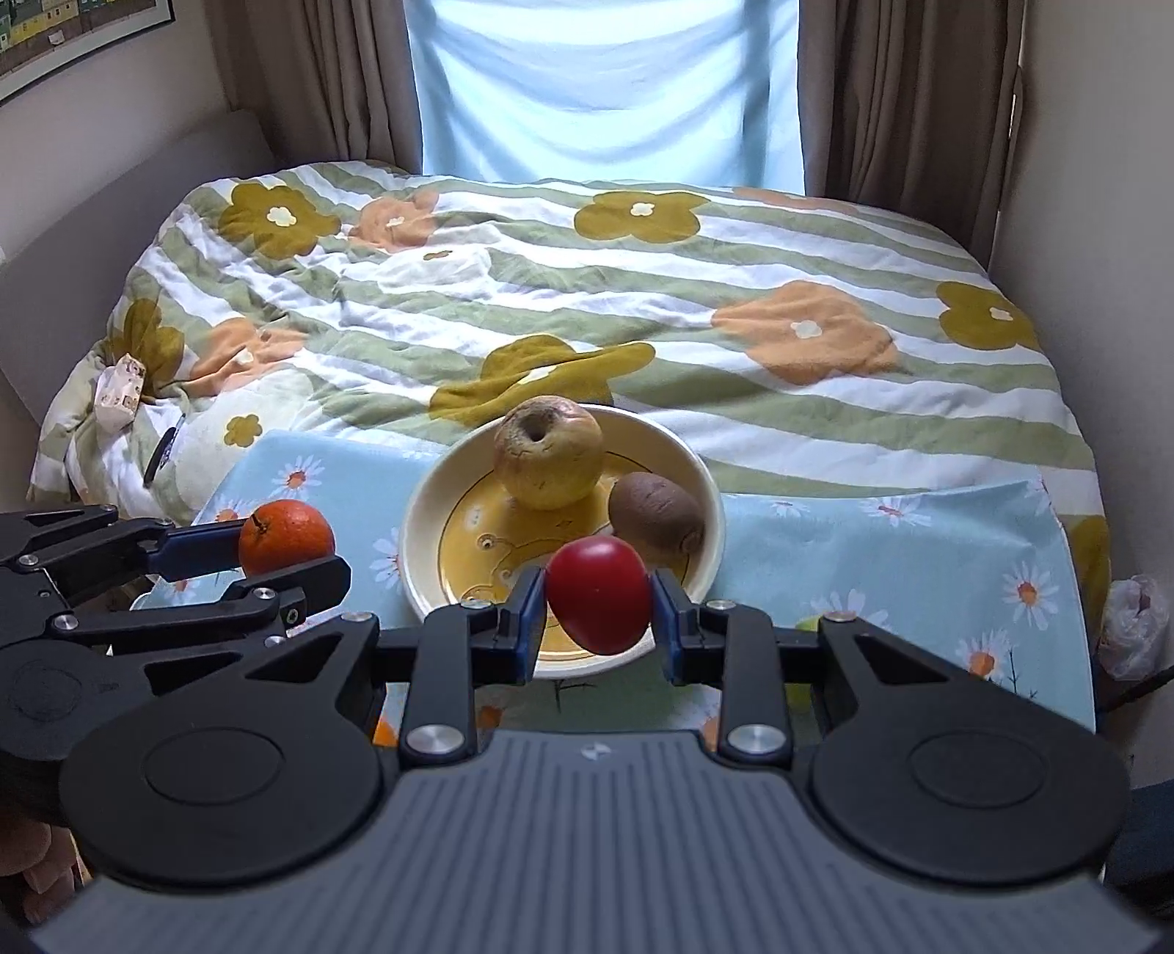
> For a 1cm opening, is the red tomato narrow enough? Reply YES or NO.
NO.
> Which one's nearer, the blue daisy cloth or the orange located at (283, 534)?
orange
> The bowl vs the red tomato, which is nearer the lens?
red tomato
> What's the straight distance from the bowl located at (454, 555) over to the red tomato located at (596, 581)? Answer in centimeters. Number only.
23.6
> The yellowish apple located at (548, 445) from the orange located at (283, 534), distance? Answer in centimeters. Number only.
18.5
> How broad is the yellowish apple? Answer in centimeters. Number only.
6.8
